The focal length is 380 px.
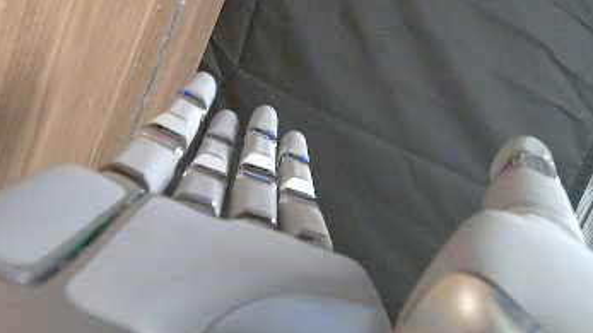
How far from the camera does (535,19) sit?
712mm

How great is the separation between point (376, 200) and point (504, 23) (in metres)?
0.401

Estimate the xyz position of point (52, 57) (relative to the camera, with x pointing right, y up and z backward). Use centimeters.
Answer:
(-13.2, 5.5, -20.2)

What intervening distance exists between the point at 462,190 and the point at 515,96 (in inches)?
7.92

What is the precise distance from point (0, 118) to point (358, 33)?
1.930 feet

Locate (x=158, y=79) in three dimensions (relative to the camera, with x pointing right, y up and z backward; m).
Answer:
(-0.156, 0.093, -0.424)

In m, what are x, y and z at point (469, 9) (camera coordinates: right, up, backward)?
(0.326, 0.276, -0.690)

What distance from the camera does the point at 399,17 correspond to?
0.676 meters

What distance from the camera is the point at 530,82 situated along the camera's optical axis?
2.419ft

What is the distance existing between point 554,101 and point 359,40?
0.423 m

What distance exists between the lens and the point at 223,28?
0.642 m

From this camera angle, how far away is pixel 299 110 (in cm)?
69.0

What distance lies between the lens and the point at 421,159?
0.740 metres

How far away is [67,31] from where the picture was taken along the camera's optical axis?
0.204 metres

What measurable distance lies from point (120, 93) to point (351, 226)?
1.721 feet

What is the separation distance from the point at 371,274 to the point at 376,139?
0.252 meters

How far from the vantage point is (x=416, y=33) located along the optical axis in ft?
2.250

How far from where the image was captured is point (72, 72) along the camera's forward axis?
229 mm
